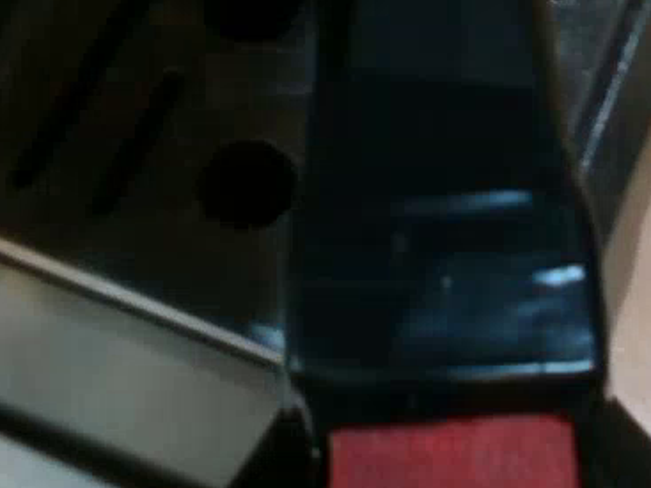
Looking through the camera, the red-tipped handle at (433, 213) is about 8.7cm away.
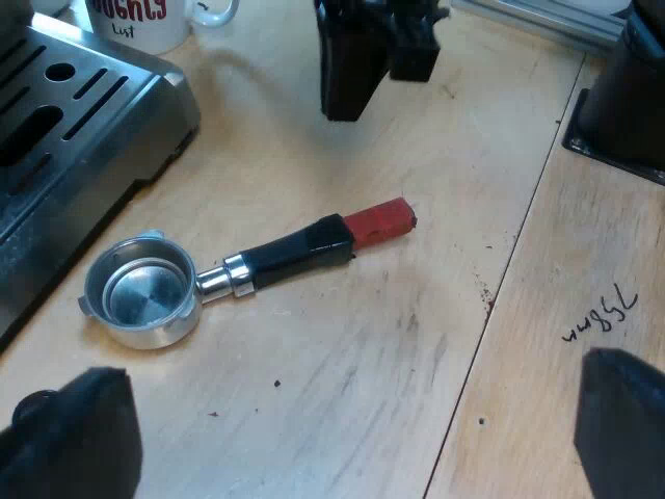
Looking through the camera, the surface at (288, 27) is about 56.3cm away.
